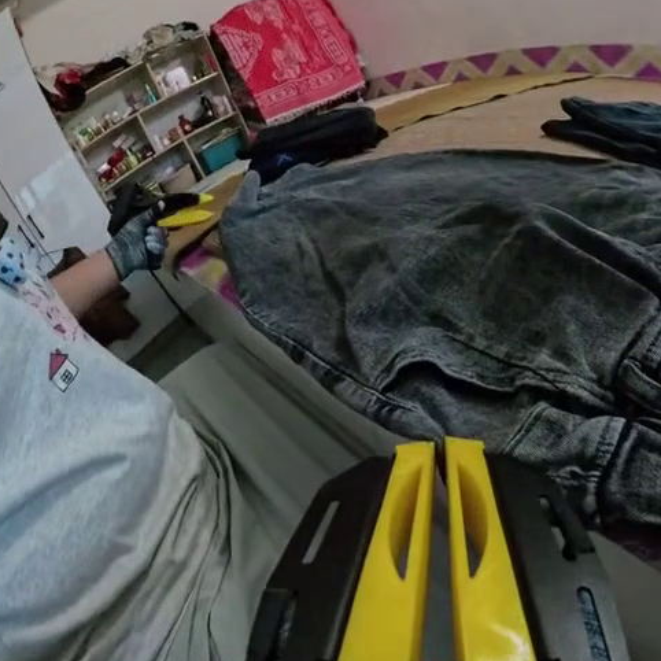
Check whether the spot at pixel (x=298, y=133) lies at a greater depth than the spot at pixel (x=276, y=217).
Yes.
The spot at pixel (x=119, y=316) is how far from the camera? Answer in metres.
2.95 meters.
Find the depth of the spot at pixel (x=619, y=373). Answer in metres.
0.19 meters.
